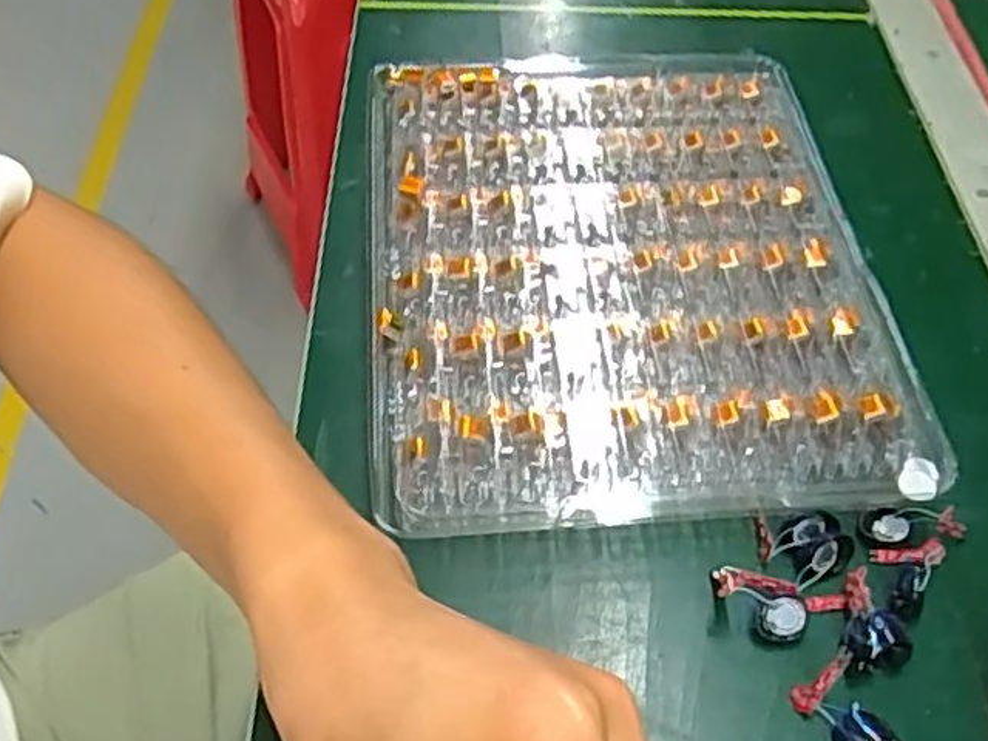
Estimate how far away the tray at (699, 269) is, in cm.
37.8
